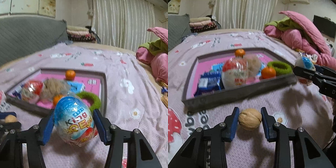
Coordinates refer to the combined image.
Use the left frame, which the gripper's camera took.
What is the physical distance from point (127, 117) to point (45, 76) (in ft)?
1.118

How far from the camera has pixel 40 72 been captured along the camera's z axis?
368 millimetres

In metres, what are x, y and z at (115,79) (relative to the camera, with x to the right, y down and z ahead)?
(0.133, -0.019, 0.335)

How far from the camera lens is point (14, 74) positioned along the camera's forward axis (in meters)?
0.342

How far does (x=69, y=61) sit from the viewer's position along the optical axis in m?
0.511

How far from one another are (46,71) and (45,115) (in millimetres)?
258

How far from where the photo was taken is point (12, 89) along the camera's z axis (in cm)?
21.4

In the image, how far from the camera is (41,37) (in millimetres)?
934

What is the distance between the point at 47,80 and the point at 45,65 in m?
0.277

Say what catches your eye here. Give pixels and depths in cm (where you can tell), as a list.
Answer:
- tray (104,89)
- blue foil King Egg (74,119): 8.7 cm

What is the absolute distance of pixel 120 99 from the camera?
0.726ft

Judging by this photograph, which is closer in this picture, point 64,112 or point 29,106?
point 64,112

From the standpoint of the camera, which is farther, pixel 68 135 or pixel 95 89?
pixel 95 89

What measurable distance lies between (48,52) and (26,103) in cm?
65.7

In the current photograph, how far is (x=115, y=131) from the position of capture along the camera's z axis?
0.066 meters

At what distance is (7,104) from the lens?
17.4 centimetres

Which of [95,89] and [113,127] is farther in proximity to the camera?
[95,89]

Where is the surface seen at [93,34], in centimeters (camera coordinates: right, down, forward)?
(26.6, -130.6, 191.6)
